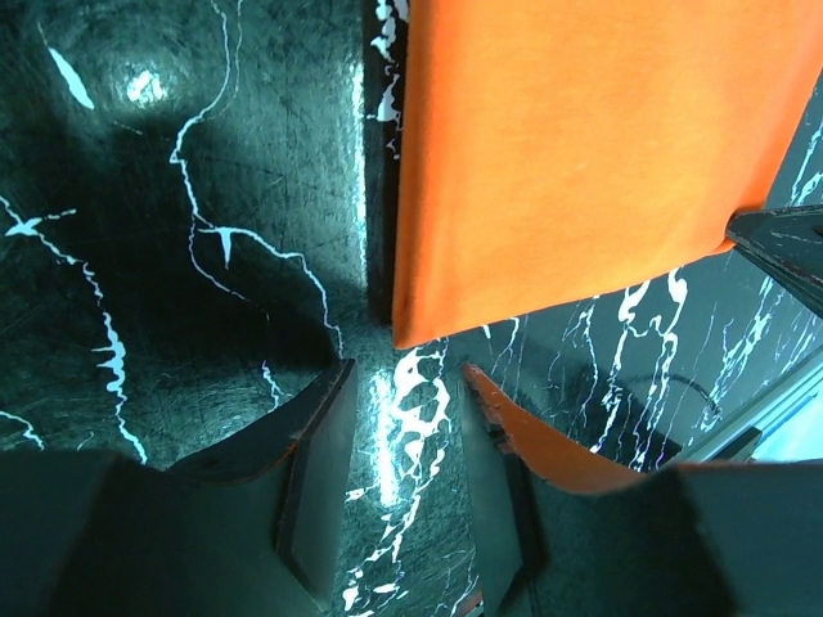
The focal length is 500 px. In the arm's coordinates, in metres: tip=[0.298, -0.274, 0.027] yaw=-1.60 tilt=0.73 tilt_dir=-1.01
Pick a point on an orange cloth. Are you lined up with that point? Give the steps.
Orange cloth: pixel (589, 138)
Where the gripper would land if it went straight down: (376, 353)
Gap right in the image ≈ 0.072 m
Gap up in the image ≈ 0.062 m
Image right, in the arm's axes = (cos(yaw), sin(yaw)) = (cos(-1.60), sin(-1.60)) = (-0.029, -1.000)
Image up, in the arm's axes = (-sin(yaw), cos(yaw)) = (1.000, -0.029)
Move = gap right · image right + gap up · image up = 0.072 · (-0.029, -1.000) + 0.062 · (1.000, -0.029) = (0.060, -0.074) m
New position = tip + move = (0.298, -0.274) + (0.060, -0.074) = (0.358, -0.348) m
Length of the move = √(0.060² + (-0.074)²) = 0.095 m
Lined up (within 0.02 m)? 0.095 ≥ 0.02, so no
